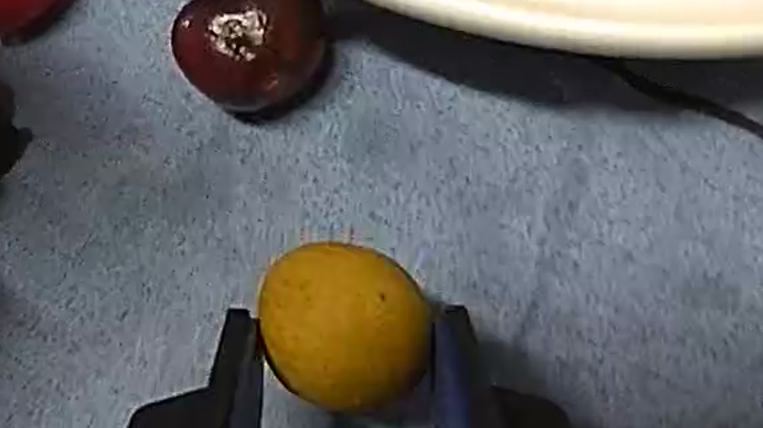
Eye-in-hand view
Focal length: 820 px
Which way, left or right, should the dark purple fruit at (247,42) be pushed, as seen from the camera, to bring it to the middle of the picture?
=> Right
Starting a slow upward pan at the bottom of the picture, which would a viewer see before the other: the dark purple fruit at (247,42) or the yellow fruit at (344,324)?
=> The yellow fruit
